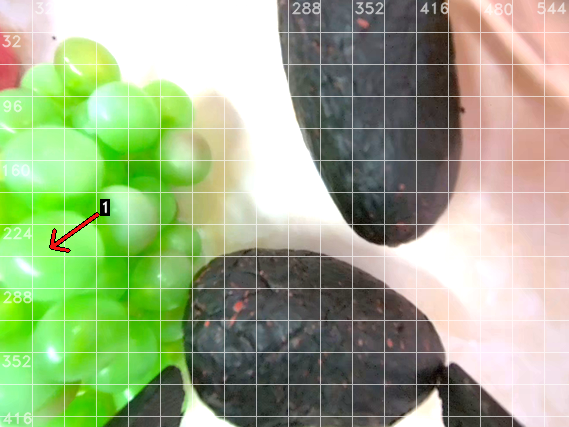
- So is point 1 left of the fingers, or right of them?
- Left
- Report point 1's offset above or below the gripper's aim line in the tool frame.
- 52 millimeters up
